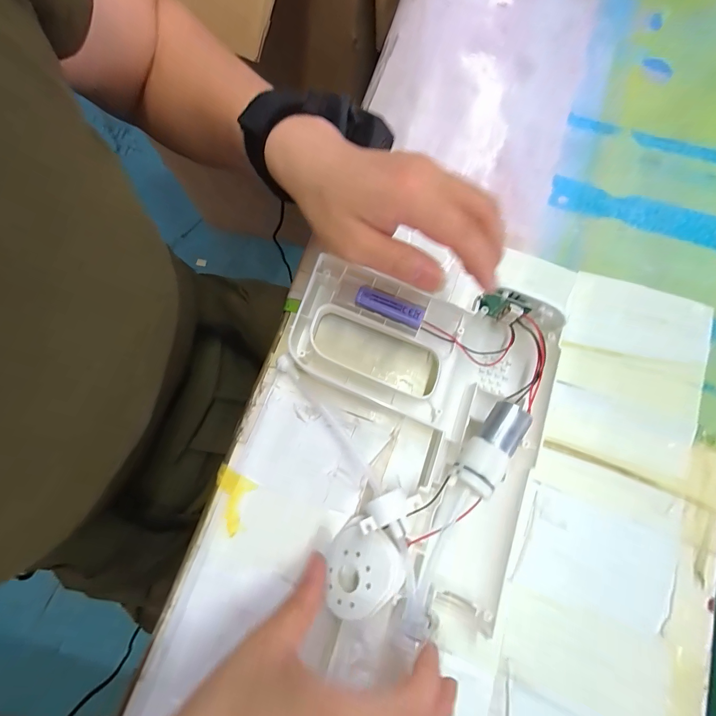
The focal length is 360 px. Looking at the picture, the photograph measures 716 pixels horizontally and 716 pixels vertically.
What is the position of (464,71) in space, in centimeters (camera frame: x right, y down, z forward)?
(10.0, -26.9, 33.5)

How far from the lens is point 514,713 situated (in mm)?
220

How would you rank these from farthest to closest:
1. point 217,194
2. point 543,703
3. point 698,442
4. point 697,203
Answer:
point 217,194, point 697,203, point 698,442, point 543,703

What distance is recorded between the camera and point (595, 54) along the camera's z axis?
33.4cm

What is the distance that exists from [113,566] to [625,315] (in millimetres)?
485

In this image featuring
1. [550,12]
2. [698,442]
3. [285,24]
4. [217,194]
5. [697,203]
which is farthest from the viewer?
[217,194]

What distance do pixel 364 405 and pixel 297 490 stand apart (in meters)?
0.076

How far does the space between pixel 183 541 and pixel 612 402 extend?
1.300 ft

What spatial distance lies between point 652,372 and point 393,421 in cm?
19.6

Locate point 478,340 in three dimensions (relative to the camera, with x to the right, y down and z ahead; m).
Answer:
(0.096, -0.014, 0.282)

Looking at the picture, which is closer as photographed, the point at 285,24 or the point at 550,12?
the point at 550,12

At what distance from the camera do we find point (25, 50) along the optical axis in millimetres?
144

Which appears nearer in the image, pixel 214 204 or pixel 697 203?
pixel 697 203

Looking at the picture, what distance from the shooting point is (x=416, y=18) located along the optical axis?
35.4cm

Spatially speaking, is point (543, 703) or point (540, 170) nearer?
point (543, 703)

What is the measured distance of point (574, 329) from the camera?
27.5 centimetres

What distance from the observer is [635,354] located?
270mm

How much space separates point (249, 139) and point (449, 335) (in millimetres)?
179

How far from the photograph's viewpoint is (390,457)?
0.258 m

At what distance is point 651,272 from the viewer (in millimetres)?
284

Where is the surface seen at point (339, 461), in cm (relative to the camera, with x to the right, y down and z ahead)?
(-1.3, 7.5, 25.7)

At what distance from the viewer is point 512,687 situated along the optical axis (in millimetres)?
224

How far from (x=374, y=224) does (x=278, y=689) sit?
225mm
